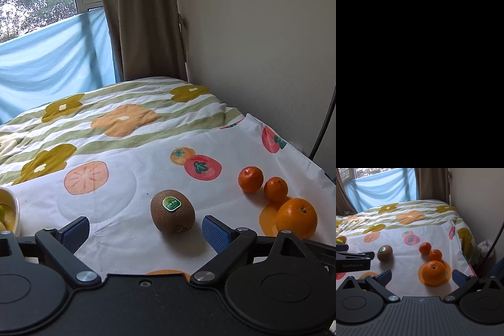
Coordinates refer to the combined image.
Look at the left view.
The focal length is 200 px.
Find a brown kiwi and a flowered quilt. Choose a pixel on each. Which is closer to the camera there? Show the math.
Brown kiwi: pixel (172, 212), depth: about 21.7 cm
Flowered quilt: pixel (106, 114), depth: about 91.7 cm
Depths: 21.7 < 91.7
Answer: brown kiwi
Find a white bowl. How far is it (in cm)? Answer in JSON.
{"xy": [13, 199], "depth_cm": 26.5}
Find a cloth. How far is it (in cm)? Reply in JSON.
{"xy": [122, 181], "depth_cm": 31.5}
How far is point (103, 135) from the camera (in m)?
0.768
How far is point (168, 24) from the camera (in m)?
1.137
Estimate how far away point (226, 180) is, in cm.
28.8
